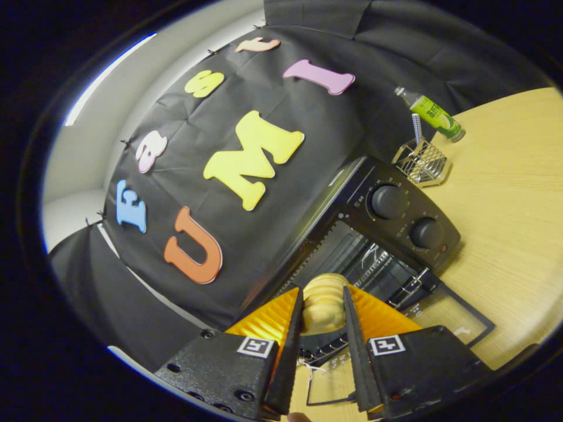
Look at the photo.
Kindly provide the distance between the point at 397,255 and the point at 416,208. [inches]
2.3
Check whether the distance from the camera to the green-labelled bottle at 430,113 exceeds 4.5 inches. (Y/N)
Y
Could you check which is nearer to the camera, the toaster oven at 377,234 or the food at 324,299?
food
Q: distance between the toaster oven at 377,234 and the point at 317,222, in inches?
2.4
How far is the point at 436,289 from me, looking through this camera, in inches?
5.9
camera distance: the point at 416,208 less than the point at 257,101? (Y/N)
Y
Estimate the distance that separates the food at 324,299 and the green-labelled bottle at 430,113. [inches]
17.7
